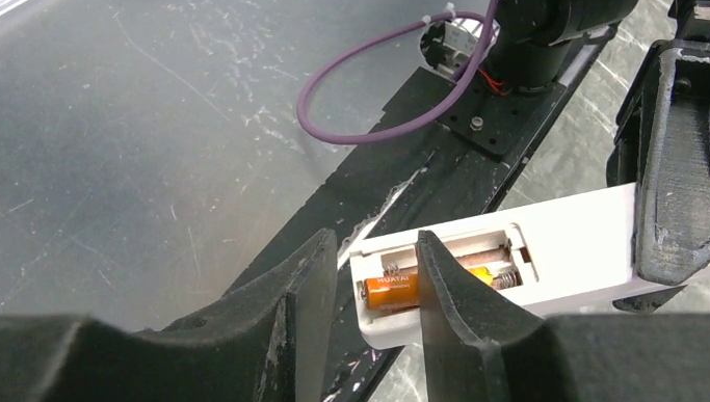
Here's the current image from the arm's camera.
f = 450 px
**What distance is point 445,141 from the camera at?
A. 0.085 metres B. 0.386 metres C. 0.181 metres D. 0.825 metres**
B

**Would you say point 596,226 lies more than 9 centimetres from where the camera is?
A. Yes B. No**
A

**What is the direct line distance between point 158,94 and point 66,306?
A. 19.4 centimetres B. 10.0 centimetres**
A

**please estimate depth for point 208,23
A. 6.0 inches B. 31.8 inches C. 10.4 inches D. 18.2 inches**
D

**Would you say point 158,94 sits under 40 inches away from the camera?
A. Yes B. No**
A

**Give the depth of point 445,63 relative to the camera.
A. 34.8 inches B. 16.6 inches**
B

